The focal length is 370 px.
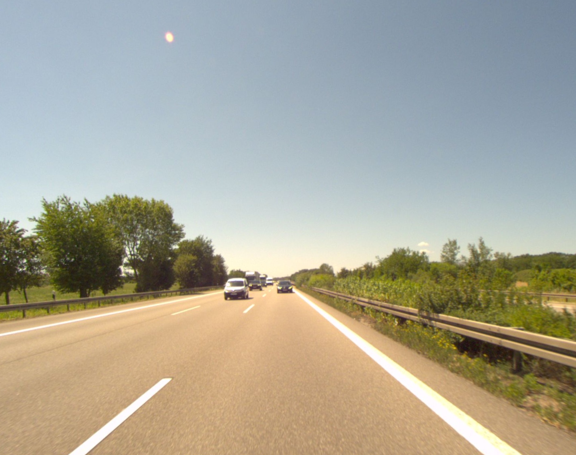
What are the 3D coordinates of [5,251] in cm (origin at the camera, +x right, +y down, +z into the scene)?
(-1968, 176, 2521)

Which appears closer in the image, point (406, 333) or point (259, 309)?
point (406, 333)

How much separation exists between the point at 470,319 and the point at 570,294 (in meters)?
28.0

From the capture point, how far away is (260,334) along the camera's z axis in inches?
424

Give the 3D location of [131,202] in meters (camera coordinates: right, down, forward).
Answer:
(-21.00, -3.04, 49.63)

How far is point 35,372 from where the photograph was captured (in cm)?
669

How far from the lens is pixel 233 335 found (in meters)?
10.6

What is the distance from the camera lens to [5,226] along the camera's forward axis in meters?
27.2

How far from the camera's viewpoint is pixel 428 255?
248ft

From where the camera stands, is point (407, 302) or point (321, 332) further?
point (321, 332)

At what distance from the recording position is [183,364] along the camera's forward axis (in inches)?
278

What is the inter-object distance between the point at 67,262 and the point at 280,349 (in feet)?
108

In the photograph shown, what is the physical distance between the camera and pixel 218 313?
1790cm

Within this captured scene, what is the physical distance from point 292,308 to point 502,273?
36190mm

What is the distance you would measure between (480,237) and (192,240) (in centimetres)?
5329

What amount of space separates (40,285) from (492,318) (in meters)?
30.3

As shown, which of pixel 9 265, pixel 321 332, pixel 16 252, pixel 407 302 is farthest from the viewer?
pixel 16 252

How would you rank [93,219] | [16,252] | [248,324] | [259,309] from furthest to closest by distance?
[93,219] > [16,252] > [259,309] > [248,324]

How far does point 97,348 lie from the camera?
906cm

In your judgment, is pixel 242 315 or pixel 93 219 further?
pixel 93 219

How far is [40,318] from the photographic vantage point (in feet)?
59.4

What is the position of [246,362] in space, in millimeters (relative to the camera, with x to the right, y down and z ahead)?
(-860, 2732, 7087)

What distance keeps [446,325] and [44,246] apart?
111ft
